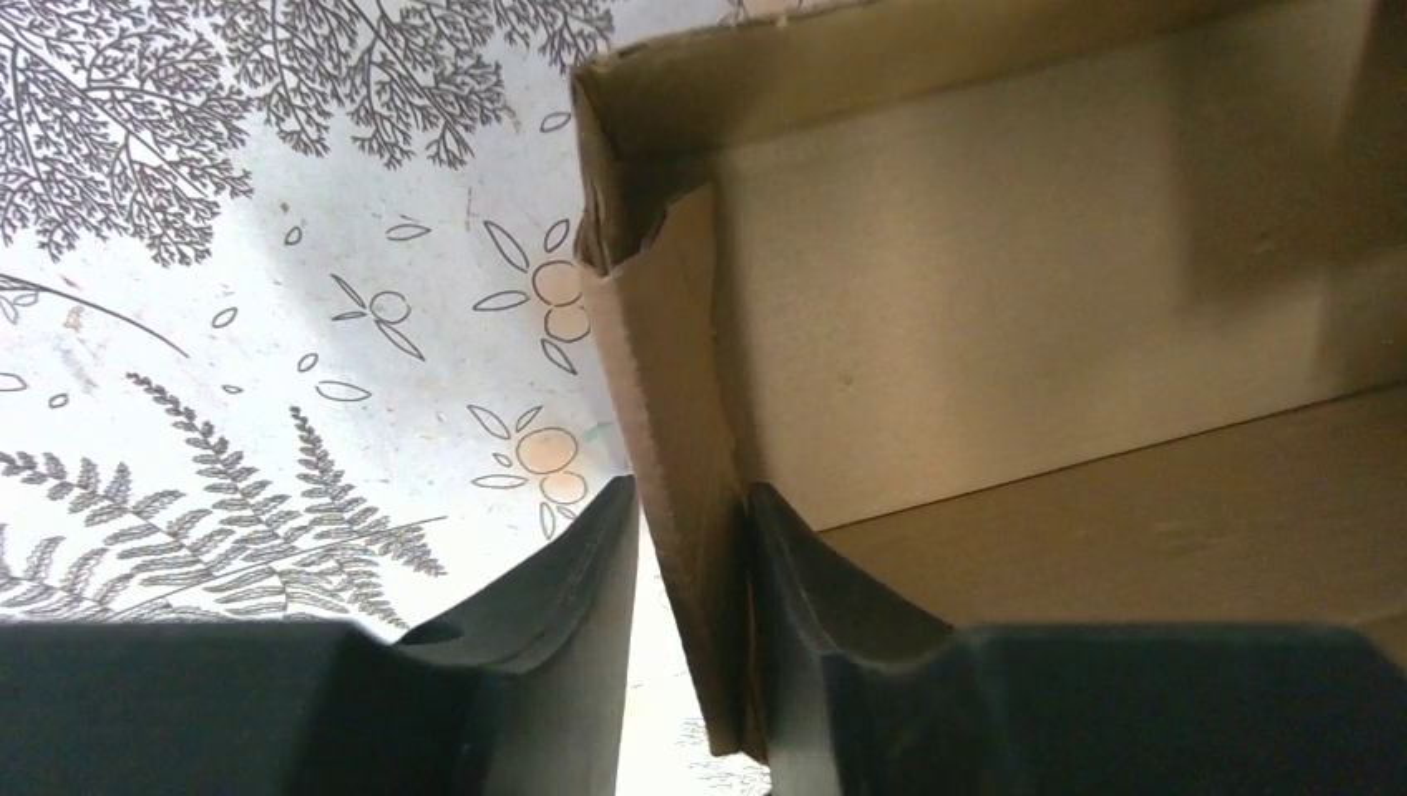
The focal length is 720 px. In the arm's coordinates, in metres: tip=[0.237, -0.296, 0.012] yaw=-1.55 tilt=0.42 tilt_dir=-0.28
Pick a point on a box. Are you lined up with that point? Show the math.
Box: at (994, 232)
Spot straight below the gripper: (696, 495)
Offset right in the image ≈ 0.057 m
Offset up in the image ≈ 0.052 m
Image right, in the arm's axes = (cos(yaw), sin(yaw)) = (cos(-1.55), sin(-1.55)) = (0.021, -1.000)
Image up, in the arm's axes = (-sin(yaw), cos(yaw)) = (1.000, 0.021)
Move = offset right * image right + offset up * image up = 0.057 * (0.021, -1.000) + 0.052 * (1.000, 0.021) = (0.053, -0.056) m
Target = tip + move = (0.237, -0.296) + (0.053, -0.056) = (0.290, -0.352) m
Distance to move = sqrt(0.053^2 + (-0.056)^2) = 0.077 m
Lined up (within 0.02 m)? 0.077 >= 0.02, so no
